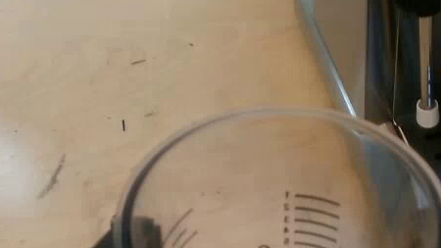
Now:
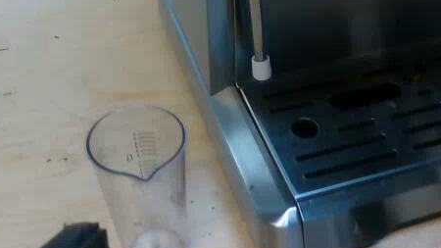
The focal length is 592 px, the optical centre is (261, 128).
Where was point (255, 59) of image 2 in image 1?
[421, 105]
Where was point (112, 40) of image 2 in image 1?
[247, 46]
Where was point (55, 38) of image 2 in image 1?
[189, 46]
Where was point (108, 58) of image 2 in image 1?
[244, 68]
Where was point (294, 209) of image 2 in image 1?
out of view
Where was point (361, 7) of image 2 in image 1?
out of view
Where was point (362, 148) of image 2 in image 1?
out of view
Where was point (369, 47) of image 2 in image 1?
out of view
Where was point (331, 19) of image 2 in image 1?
out of view
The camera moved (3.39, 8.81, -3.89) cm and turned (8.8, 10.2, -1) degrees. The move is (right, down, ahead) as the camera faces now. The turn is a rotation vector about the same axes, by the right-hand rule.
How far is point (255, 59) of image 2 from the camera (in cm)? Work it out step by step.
Same point in image 1: (421, 105)
Lens distortion: small
With the camera's turn undone = (421, 105) rotated by (-8.8, -10.2, 1) degrees = (312, 198)
Shift in y = 198 - 59 = 139 px
Pixels from centre = 198 - 128 = 70 px
Depth = (focal length * move down - pixels from centre * move ahead) / shift = (592 * 8.81 - 70 * (-3.89)) / 139 = (5215.52 - (-272.3)) / 139 = 5487.82 / 139 = 39.5 cm
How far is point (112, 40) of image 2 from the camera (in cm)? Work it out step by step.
Same point in image 1: (247, 46)
Lens distortion: small
With the camera's turn undone = (247, 46) rotated by (-8.8, -10.2, 1) degrees = (141, 136)
Shift in y = 136 - 40 = 96 px
Pixels from centre = 136 - 128 = 8 px
Depth = (focal length * move down - pixels from centre * move ahead) / shift = (592 * 8.81 - 8 * (-3.89)) / 96 = (5215.52 - (-31.12)) / 96 = 5246.64 / 96 = 54.7 cm
